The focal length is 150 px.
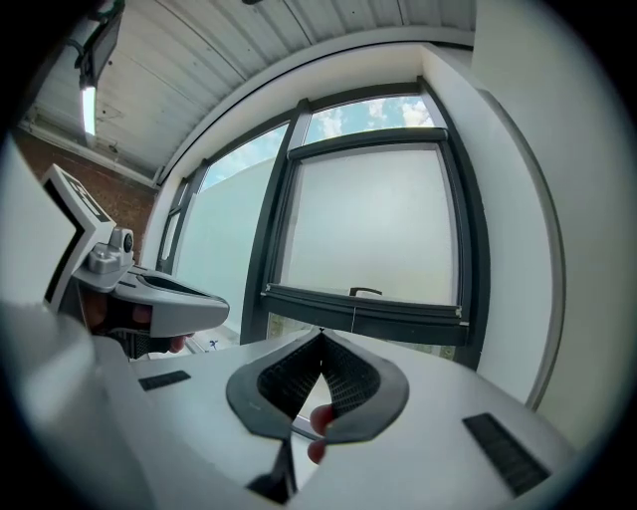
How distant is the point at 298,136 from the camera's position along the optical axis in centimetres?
84.8

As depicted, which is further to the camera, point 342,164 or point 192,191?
point 192,191

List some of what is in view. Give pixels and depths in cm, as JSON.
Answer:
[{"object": "bar", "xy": [363, 307], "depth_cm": 50.8}]

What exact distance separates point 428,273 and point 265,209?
798 millimetres

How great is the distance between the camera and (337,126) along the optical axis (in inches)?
32.72

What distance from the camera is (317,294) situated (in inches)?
23.55

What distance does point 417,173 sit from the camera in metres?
0.572

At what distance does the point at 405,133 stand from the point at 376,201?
361mm

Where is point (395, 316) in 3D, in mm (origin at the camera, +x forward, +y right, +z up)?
(456, 250, -205)

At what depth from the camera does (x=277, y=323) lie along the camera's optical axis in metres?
0.735

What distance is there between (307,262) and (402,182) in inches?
22.82

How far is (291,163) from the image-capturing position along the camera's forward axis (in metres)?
0.784

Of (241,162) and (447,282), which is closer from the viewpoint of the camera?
(447,282)

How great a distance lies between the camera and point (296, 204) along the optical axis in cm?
80.3

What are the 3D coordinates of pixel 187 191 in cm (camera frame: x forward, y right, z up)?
(155.6, -183.5, 87.6)

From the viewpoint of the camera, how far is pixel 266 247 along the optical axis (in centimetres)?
71.0

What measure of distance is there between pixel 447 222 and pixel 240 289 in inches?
44.24

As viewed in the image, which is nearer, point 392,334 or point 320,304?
point 392,334
